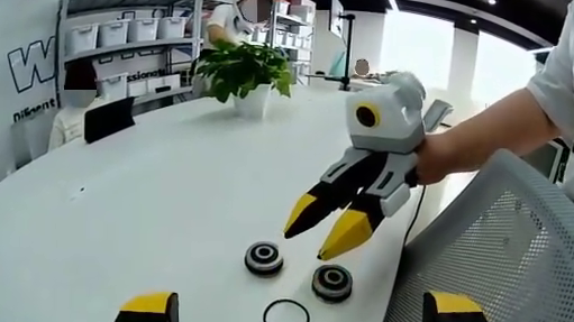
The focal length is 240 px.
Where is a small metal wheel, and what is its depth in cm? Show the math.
Pixel: (330, 279)
Opposite edges: (312, 283), (352, 283)
Size in the image = 352 − 312 = 40 px
Actual size ≈ 4.1 cm
Distance from the camera = focal length × actual size ÷ size in the image = 240 × 4.1 ÷ 40 = 24.6 cm
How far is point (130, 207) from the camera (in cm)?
32.5
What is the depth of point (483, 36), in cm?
329.8
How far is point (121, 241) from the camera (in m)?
0.256
